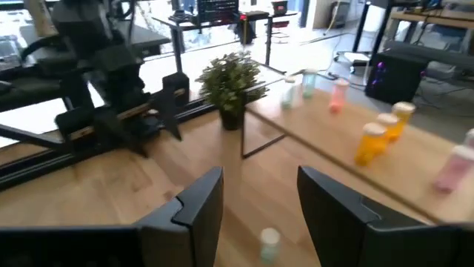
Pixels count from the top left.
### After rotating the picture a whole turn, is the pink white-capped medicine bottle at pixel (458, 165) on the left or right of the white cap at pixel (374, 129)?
right

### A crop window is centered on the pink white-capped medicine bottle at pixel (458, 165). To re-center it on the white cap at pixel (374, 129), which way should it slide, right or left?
left

